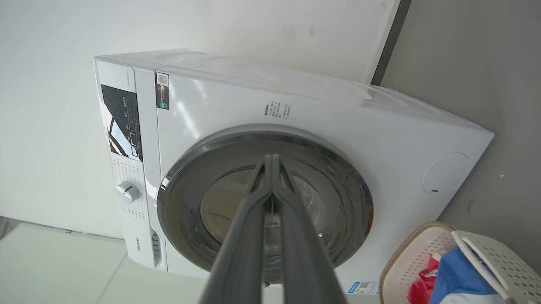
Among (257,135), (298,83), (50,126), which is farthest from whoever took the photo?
(50,126)

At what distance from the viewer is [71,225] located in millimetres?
1405

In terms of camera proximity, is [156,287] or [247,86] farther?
[156,287]

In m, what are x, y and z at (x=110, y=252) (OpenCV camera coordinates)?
(-0.981, 0.639, 1.271)

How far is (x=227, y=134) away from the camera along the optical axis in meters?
0.377

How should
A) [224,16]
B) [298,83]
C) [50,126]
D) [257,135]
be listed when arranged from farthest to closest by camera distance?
[50,126] > [224,16] > [298,83] > [257,135]

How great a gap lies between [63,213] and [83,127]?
735mm

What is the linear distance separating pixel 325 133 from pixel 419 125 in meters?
0.189

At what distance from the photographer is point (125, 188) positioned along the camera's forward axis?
49.2cm

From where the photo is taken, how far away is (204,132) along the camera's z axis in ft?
1.375

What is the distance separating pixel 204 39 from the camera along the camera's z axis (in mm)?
886

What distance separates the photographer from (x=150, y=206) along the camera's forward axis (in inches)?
20.62

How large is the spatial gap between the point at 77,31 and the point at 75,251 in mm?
1283

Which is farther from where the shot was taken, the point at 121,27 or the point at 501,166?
the point at 121,27

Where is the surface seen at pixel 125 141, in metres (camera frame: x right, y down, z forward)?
(-0.306, -0.019, 0.445)

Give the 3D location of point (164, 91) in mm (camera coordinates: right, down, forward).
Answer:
(-191, -107, 383)

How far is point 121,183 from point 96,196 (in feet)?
3.562

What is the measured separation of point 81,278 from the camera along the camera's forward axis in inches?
43.57

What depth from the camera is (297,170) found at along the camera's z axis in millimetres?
420

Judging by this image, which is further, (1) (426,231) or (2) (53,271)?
(2) (53,271)

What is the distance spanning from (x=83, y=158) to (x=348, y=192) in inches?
55.63

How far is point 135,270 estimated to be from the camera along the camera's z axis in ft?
3.837

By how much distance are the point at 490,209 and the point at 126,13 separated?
4.410 ft
